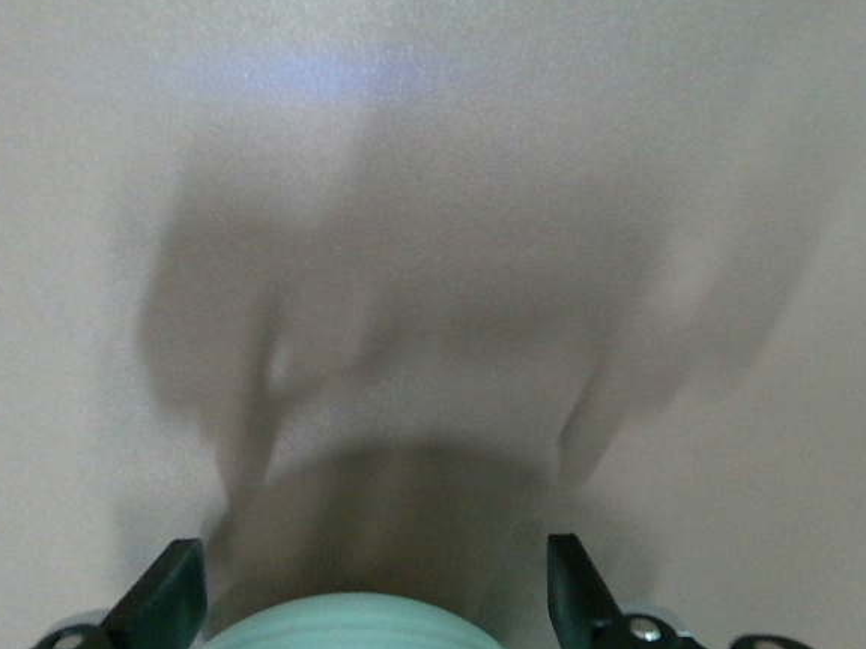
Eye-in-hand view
Gripper frame: the green bowl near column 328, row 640's up/down offset from the tool axis in centimeters? Use signs: + is up.
-0.9
Relative to my fingertips, how far to the side is the green bowl in centimeters? Use signs: + is right.
-1.0
